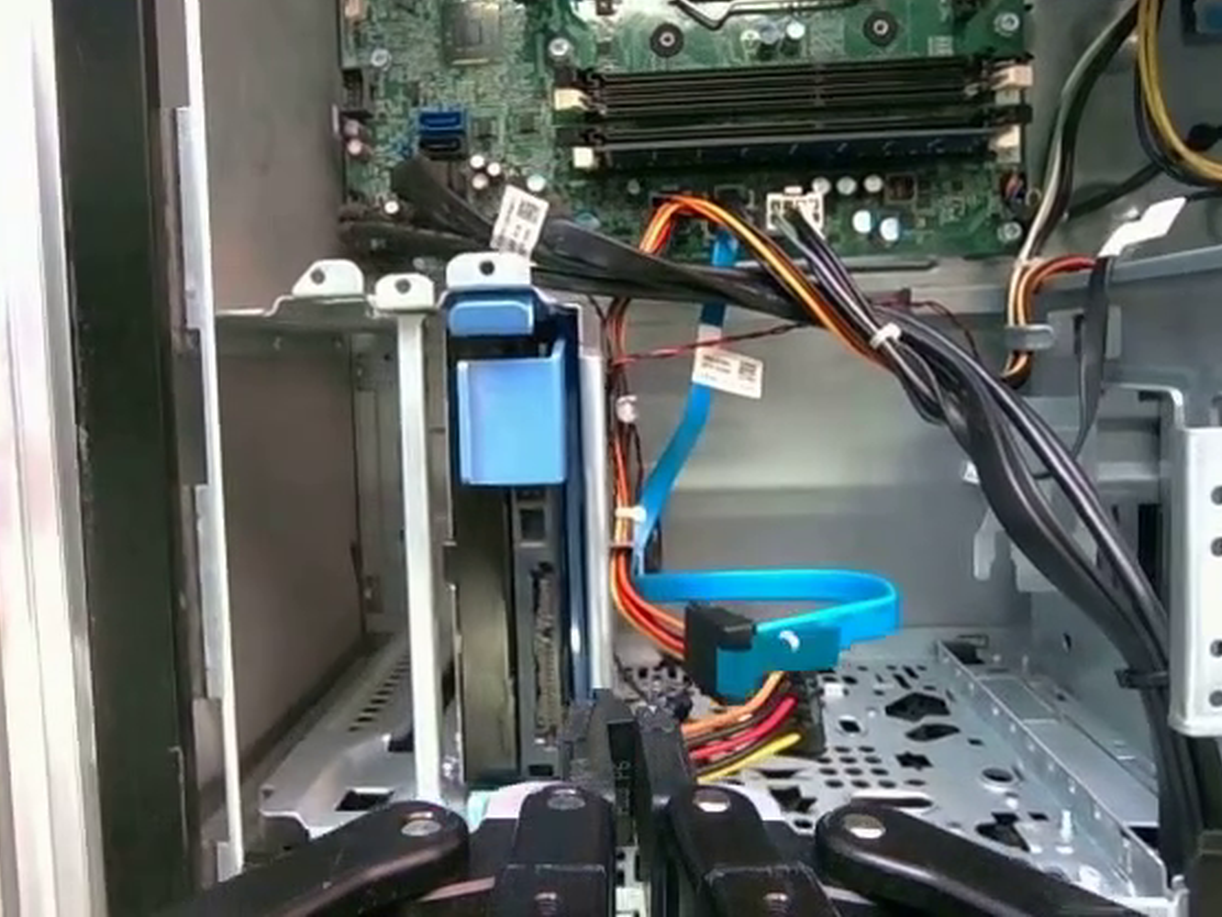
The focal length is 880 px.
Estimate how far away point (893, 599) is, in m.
0.173
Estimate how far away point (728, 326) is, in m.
0.278
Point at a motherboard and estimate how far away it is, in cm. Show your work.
Location: (768, 38)
Endpoints: (341, 59), (1025, 59)
Size in pixels = 1025 - 341 = 684 px
True size ≈ 24.1 cm
Depth = focal length * true size / size in pixels = 880 * 24.1 / 684 = 31.0 cm
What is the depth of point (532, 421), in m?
0.181
